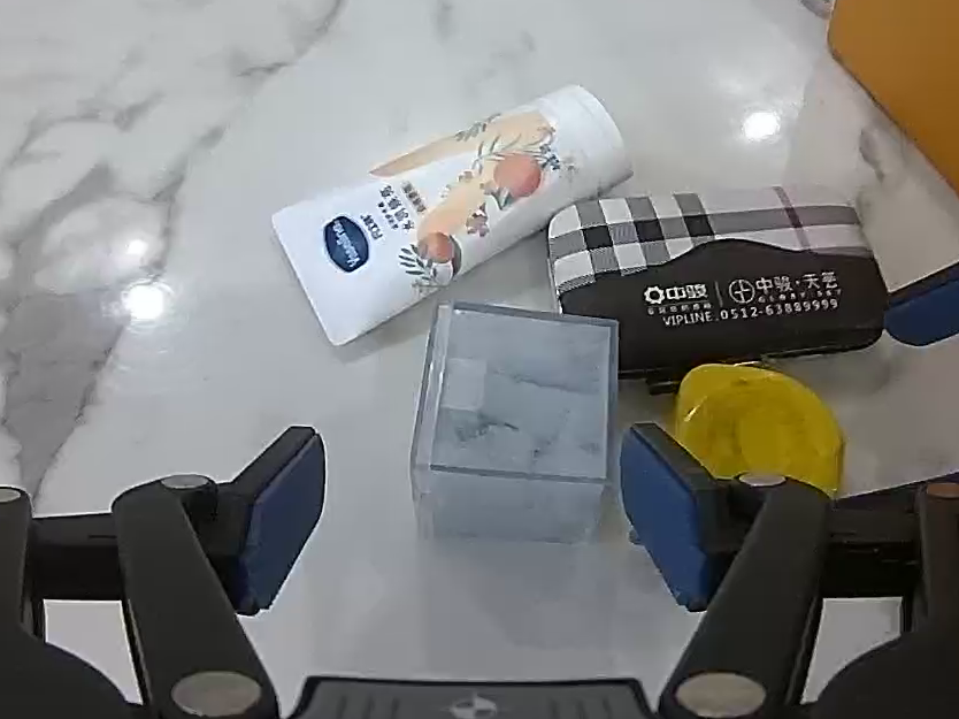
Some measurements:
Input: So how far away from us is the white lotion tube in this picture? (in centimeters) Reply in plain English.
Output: Approximately 27.3 centimetres.
